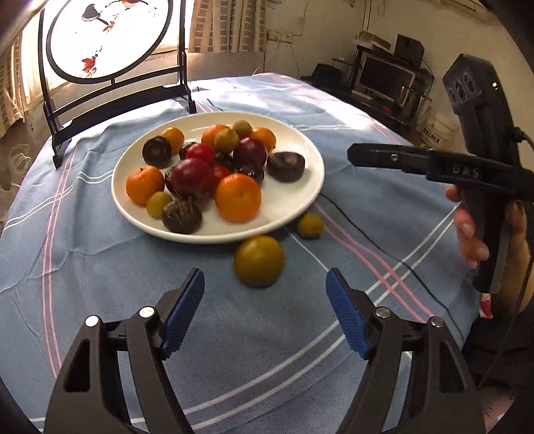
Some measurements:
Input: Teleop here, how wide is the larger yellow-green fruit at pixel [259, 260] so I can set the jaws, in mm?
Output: roughly 38 millimetres
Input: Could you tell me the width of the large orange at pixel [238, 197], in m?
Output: Around 0.043 metres across.
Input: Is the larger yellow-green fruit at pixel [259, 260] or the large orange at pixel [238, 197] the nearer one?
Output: That would be the larger yellow-green fruit.
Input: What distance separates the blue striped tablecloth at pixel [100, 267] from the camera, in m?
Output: 0.147 metres from the camera.
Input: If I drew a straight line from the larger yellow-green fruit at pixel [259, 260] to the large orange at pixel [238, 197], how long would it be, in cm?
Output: Just about 6.1 centimetres.
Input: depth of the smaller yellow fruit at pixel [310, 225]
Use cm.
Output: 18.8 centimetres from the camera.
